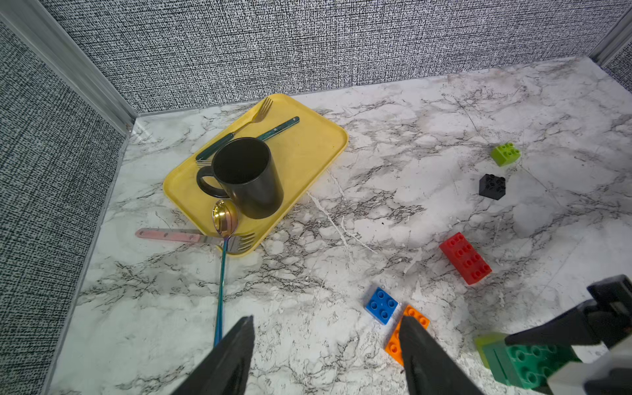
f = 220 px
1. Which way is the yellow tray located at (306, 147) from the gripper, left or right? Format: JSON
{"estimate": "left"}
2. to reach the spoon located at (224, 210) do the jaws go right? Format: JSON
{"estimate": false}
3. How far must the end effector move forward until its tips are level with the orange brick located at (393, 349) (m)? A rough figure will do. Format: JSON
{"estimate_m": 0.10}
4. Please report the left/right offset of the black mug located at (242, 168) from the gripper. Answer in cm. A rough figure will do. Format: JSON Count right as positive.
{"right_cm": -13}
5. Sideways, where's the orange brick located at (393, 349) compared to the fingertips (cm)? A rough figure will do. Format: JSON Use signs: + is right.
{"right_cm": 9}
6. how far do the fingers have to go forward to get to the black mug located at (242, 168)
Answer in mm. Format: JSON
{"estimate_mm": 272}
